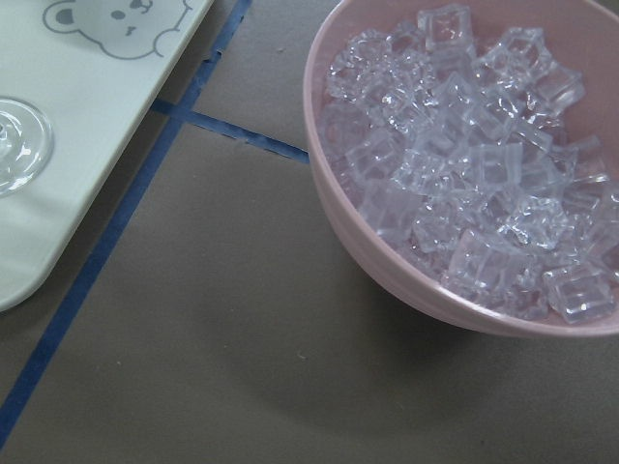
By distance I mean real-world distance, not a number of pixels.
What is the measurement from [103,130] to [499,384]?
0.277 metres

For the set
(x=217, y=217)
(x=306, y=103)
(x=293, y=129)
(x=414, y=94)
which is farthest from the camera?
(x=293, y=129)

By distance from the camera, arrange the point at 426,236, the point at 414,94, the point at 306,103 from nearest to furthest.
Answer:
1. the point at 306,103
2. the point at 426,236
3. the point at 414,94

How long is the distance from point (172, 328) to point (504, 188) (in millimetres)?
185

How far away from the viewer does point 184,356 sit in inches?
9.18

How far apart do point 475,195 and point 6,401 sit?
0.813ft

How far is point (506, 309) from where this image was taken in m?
0.218

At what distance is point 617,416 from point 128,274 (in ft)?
0.936

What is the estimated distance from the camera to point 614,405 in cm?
25.5

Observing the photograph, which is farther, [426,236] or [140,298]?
[140,298]

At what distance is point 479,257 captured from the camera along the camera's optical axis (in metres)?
0.213

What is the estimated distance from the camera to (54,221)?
24.9 centimetres

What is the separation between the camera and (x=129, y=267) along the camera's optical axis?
0.814 feet

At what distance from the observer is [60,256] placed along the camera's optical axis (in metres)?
0.242

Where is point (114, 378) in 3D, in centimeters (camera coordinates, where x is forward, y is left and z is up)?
(22.4, 9.7, -7.2)

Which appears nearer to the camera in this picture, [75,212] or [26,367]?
[26,367]

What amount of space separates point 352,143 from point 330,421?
144mm

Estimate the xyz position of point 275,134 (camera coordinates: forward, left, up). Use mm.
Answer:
(298, 23, 66)

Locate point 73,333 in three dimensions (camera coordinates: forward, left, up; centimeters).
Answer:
(23.0, 12.1, -5.1)

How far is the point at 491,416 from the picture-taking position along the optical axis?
0.243m

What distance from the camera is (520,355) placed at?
0.259m

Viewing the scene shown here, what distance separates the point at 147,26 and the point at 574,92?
28.3cm

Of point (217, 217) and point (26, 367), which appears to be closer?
point (26, 367)
